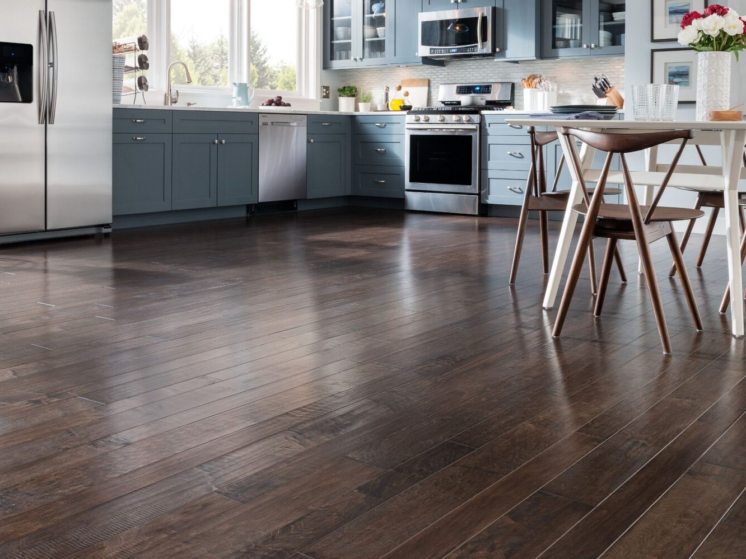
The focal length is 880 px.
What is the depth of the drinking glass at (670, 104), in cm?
356.1
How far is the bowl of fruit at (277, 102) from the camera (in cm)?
765.2
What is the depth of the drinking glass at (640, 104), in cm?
360.5
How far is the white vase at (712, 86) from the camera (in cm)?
355.9
